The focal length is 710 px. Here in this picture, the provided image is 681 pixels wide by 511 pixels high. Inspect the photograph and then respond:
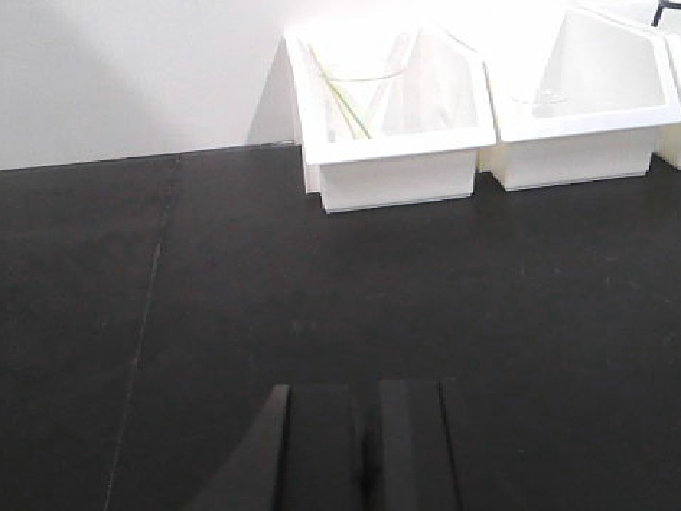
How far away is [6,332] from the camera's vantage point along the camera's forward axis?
0.476m

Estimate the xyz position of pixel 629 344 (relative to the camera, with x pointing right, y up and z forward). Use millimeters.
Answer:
(169, -52, 414)

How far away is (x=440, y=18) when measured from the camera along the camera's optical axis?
75.5cm

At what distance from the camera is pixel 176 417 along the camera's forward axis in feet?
1.270

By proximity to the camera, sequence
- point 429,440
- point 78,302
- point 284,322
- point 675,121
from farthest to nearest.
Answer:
point 675,121, point 78,302, point 284,322, point 429,440

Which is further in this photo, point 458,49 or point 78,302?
point 458,49

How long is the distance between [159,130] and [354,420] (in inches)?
28.25

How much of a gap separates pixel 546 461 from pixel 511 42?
1.805ft

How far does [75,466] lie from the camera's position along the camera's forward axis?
0.359 m

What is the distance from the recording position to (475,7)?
754mm

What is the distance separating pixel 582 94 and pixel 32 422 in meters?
0.598

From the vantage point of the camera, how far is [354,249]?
54.7cm

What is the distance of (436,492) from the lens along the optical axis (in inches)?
3.46

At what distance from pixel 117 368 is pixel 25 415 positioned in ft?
0.181

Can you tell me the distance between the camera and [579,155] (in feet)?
1.988

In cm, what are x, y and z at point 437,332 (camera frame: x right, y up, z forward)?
(6.0, -4.8, 43.8)

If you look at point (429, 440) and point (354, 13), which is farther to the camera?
point (354, 13)

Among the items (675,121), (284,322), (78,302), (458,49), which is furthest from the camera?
(458,49)

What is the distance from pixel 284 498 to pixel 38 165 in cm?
76.8

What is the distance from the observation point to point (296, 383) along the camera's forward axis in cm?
40.6

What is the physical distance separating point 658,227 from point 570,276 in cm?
10.7

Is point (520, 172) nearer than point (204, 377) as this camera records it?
No

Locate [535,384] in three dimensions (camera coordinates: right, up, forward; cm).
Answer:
(10.7, -7.1, 38.8)
